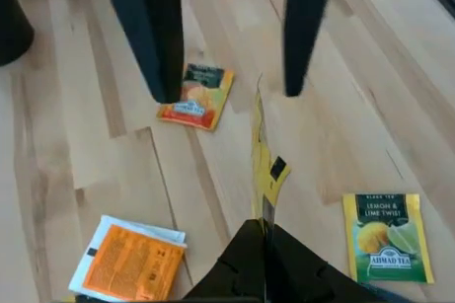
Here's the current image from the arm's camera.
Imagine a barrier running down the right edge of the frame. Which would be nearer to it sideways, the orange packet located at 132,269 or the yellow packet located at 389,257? the yellow packet
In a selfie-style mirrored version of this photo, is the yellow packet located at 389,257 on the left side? yes
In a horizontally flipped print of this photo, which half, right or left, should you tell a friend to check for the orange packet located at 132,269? right
